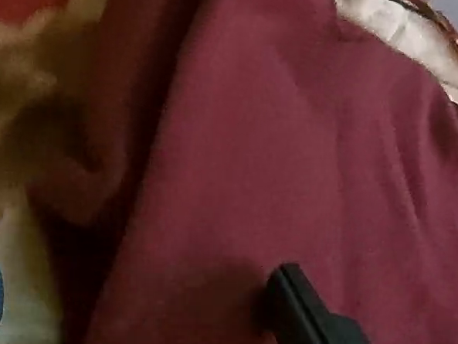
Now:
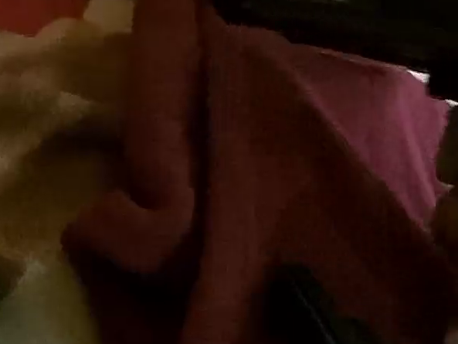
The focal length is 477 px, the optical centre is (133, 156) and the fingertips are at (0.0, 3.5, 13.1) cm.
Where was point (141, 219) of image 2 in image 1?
[85, 180]
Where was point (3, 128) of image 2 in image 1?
out of view
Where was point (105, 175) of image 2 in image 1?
[71, 140]
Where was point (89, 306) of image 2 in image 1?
[48, 252]
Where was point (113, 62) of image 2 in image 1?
[87, 45]
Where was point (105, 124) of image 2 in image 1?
[68, 97]
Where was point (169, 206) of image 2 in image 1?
[105, 169]
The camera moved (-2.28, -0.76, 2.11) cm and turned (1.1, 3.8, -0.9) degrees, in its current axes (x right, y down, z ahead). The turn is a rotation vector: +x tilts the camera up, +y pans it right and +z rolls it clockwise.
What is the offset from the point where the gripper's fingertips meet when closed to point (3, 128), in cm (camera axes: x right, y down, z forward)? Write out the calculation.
In image 1: out of view, so can't triangulate
Depth: about 13.6 cm
Right of the camera = (x - centre x) * depth / focal length = (3 - 133) * 13.6 / 477 = -3.7 cm
Down from the camera = (y - centre y) * depth / focal length = (128 - 156) * 13.6 / 477 = -0.8 cm
Offset = (right, down, depth) - fingertips = (-3.7, -0.8, 13.6) - (0.0, 3.5, 13.1) = (-3.7, -4.3, 0.5) cm
Between the fingers? no
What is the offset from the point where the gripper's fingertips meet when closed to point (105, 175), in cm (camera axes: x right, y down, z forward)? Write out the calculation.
In image 1: (71, 140)
Lens distortion: small
Corrected for the turn = (71, 140) rotated by (-1.1, -3.8, 0.9) degrees = (39, 148)
Disparity in x = 39 - 105 = -66 px
Pixels from centre = 39 - 133 = -94 px
Depth = (focal length * move right - pixels from centre * move ahead) / disparity = (477 * (-2.28) - (-94) * 2.11) / (-66) = (-1087.56 - (-198.34)) / (-66) = -889.22 / (-66) = 13.5 cm
Right of the camera = (x - centre x) * depth / focal length = (105 - 133) * 13.5 / 477 = -0.8 cm
Down from the camera = (y - centre y) * depth / focal length = (175 - 156) * 13.5 / 477 = 0.5 cm
Offset = (right, down, depth) - fingertips = (-0.8, 0.5, 13.5) - (0.0, 3.5, 13.1) = (-0.8, -3.0, 0.4) cm
Between the fingers? no
